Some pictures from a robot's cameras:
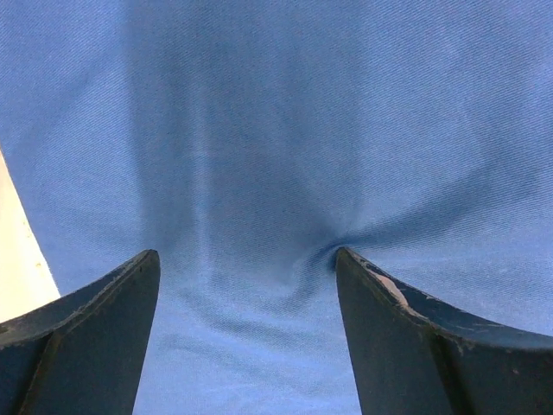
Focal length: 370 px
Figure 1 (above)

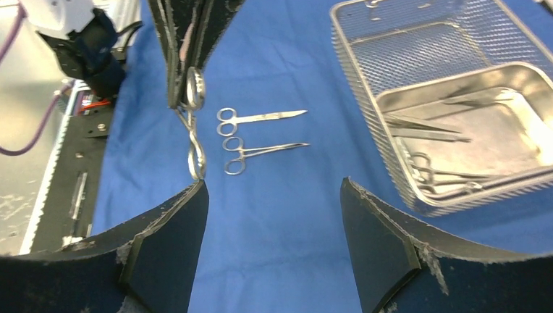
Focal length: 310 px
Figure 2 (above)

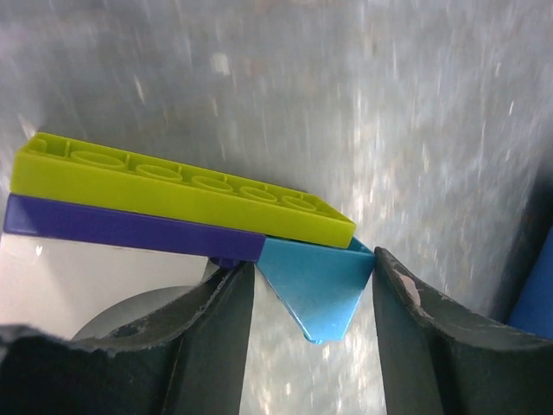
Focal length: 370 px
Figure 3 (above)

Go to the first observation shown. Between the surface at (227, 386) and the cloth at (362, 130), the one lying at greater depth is the surface at (227, 386).
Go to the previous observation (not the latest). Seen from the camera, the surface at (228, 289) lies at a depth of 0.367 meters.
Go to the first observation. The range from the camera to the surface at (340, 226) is 0.147 meters.
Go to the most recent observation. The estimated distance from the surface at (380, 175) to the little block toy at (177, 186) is 0.100 meters.
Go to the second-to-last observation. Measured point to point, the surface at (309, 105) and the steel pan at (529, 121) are 0.308 meters apart.
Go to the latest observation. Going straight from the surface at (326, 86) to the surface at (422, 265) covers 0.115 meters.
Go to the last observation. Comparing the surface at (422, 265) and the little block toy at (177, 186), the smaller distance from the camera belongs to the little block toy at (177, 186).
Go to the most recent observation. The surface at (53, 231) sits 0.095 meters from the camera.
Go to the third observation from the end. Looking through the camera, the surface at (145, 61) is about 0.127 meters away.
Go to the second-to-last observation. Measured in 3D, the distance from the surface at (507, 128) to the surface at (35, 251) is 0.666 meters.
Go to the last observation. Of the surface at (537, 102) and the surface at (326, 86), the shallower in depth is the surface at (326, 86).
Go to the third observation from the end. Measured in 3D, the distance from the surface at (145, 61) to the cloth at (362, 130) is 0.079 meters.
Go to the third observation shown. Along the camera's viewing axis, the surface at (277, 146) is 0.143 meters out.
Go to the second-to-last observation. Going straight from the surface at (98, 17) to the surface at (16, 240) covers 0.322 meters.
